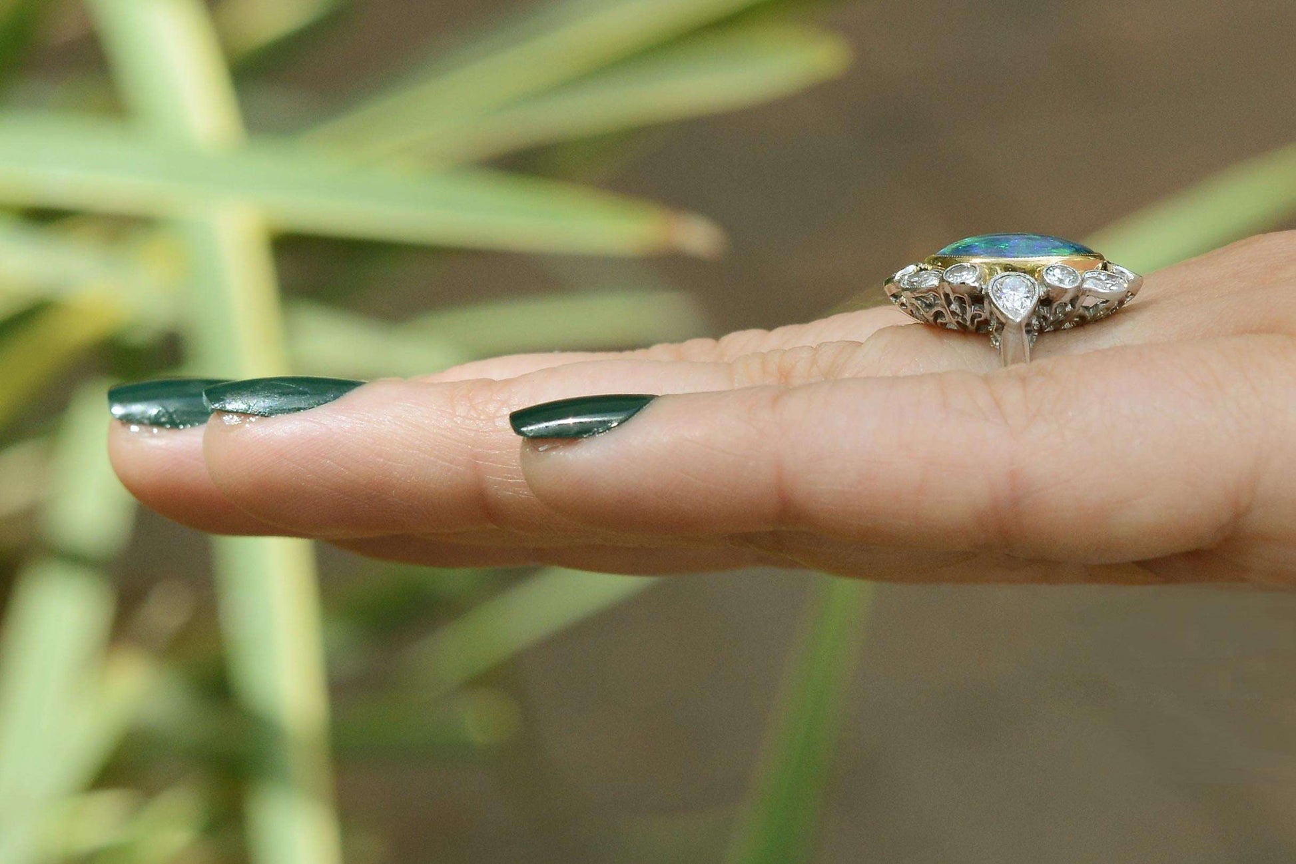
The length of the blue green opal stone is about 1.4 centimetres.
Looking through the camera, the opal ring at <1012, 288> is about 13.6 centimetres away.
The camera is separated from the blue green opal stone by 14.0 centimetres.
